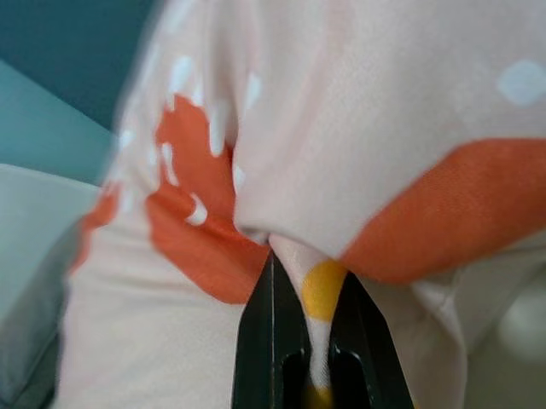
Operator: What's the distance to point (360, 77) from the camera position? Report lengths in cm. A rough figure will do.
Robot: 7 cm
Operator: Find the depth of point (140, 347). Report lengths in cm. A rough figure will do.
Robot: 13 cm
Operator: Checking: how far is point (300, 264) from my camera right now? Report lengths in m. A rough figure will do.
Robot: 0.08 m
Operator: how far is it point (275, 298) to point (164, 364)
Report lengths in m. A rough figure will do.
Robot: 0.07 m
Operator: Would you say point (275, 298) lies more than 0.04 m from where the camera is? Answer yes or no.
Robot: yes
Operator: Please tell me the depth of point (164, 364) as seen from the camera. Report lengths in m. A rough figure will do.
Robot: 0.12 m
